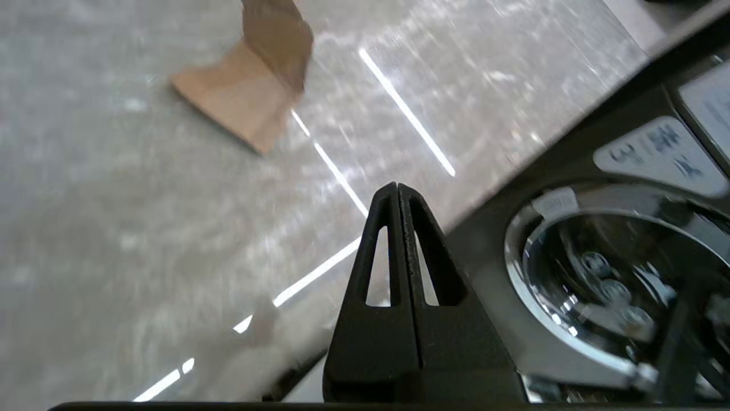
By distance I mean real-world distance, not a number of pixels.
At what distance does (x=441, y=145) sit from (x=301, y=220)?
0.536 feet

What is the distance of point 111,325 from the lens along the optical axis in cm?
21.6

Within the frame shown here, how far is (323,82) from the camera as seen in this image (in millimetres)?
341

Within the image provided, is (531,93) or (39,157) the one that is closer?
(39,157)

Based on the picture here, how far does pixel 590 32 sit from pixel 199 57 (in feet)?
1.853

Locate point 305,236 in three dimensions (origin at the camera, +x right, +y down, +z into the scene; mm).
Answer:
(-44, 20, 280)

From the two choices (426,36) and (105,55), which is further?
(426,36)

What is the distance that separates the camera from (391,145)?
341mm

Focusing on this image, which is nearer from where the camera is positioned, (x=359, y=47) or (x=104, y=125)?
(x=104, y=125)

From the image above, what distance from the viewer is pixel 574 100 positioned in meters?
0.473

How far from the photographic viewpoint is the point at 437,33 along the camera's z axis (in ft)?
1.398

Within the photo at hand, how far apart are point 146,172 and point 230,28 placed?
0.156m

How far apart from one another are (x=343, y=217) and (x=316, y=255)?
1.53 inches

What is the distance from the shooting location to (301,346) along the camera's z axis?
250mm

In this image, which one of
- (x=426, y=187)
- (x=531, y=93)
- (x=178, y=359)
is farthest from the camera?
(x=531, y=93)

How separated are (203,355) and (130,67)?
222mm

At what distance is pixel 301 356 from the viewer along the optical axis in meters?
0.248

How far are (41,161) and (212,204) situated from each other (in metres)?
0.106

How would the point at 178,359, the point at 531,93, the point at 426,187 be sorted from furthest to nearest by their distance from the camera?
1. the point at 531,93
2. the point at 426,187
3. the point at 178,359

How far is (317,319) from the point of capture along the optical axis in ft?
0.852

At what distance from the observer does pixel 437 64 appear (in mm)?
405

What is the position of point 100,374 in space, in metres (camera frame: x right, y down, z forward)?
(-0.148, 0.092, 0.206)

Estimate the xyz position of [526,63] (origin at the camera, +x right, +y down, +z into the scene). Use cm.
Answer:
(20.4, -18.6, 46.6)
